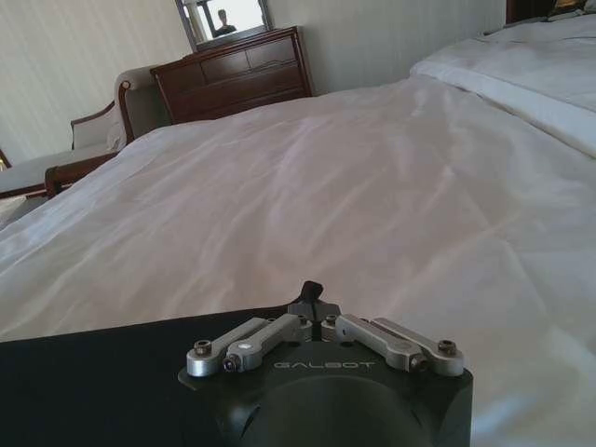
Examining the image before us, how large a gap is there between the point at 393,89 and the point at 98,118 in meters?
3.07

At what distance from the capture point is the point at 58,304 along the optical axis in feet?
1.39

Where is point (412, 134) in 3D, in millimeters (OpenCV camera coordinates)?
(202, -157, 620)

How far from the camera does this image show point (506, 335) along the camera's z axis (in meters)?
0.24

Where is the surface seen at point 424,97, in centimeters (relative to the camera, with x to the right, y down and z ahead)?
(30.7, -30.4, 85.2)

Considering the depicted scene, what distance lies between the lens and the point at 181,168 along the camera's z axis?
81.1 cm

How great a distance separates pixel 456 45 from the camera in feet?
3.94

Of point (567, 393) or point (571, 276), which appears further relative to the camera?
point (571, 276)

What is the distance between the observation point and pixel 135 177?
0.82 m

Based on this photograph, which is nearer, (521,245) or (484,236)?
(521,245)

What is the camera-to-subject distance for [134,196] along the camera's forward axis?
0.72 meters

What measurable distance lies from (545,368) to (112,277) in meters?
0.44

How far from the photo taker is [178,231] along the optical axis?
1.705ft

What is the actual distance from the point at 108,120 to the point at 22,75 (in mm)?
915

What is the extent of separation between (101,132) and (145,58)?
786mm

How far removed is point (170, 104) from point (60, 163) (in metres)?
1.06

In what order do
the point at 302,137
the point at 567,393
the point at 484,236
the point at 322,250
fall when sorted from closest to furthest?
the point at 567,393, the point at 484,236, the point at 322,250, the point at 302,137

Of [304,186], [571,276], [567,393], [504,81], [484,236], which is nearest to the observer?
[567,393]

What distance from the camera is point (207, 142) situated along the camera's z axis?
96.0 centimetres

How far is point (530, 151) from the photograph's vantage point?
1.510ft

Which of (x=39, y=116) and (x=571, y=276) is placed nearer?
(x=571, y=276)

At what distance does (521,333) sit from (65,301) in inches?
18.12

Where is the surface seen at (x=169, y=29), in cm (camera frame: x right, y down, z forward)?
(-102.5, -164.0, 300.7)
